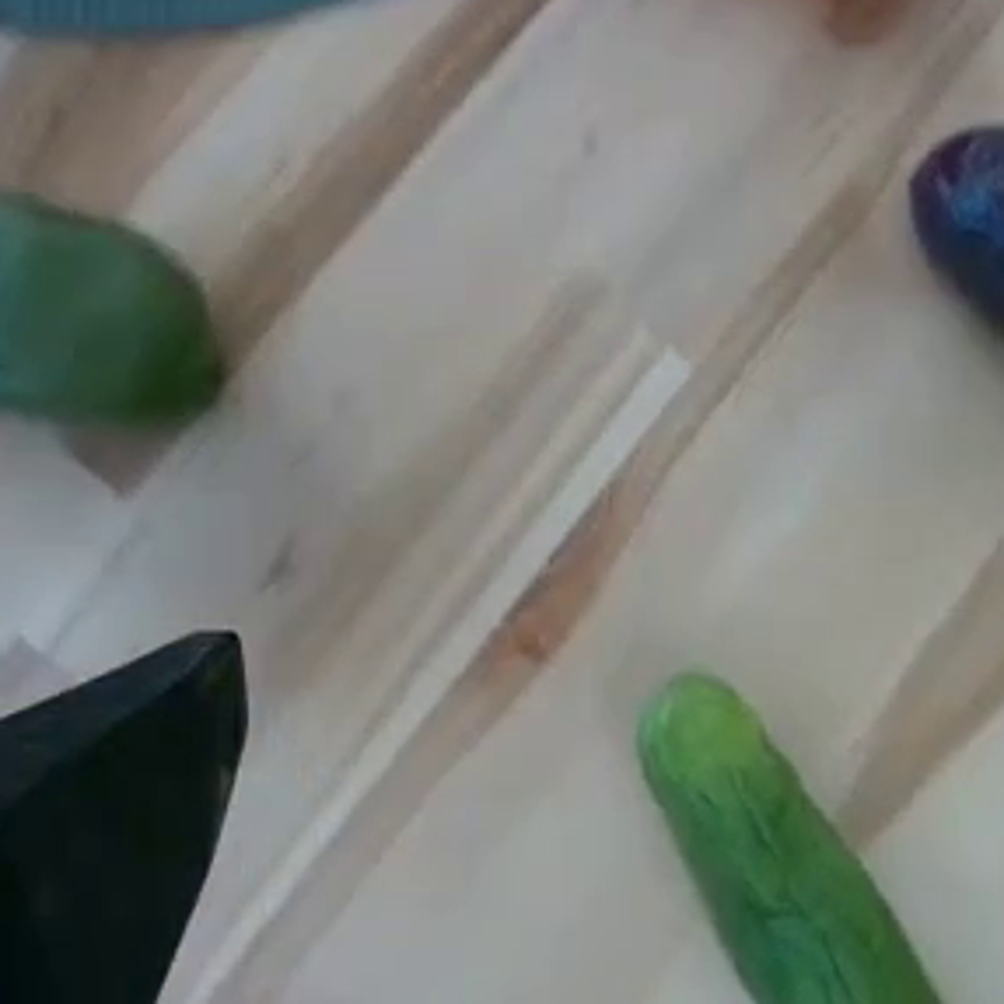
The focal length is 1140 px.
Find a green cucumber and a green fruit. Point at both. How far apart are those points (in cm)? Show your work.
Green cucumber: at (813, 939), depth: about 26.2 cm
Green fruit: at (36, 316), depth: about 22.6 cm
Offset in the image plane: about 21.4 cm
Depth offset = 26.2 - 22.6 = 3.6 cm
Straight-line distance = sqrt(offset in the image plane^2 + depth offset^2) = sqrt(21.4^2 + 3.6^2) = 21.7 cm
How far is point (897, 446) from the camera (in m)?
0.303
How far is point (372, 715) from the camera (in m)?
0.279
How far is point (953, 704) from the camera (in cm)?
30.4
